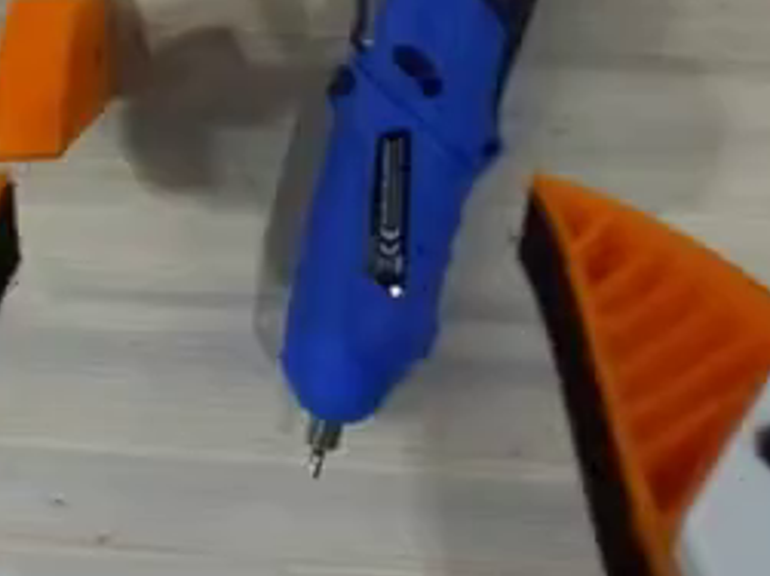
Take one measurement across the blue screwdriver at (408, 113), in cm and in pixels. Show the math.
Real size: about 5.2 cm
Opposite edges: (329, 94), (498, 136)
Size in the image = sqrt((498 - 329)^2 + (136 - 94)^2) = 174 px
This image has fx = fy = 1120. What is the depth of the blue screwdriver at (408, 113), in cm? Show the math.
Depth = focal length * real size / size in the image = 1120 * 5.2 / 174 = 33.5 cm
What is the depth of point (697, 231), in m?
0.377
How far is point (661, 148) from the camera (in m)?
0.371
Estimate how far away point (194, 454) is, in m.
0.399
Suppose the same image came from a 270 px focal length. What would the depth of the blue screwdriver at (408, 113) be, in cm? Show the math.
Depth = focal length * real size / size in the image = 270 * 5.2 / 174 = 8.1 cm
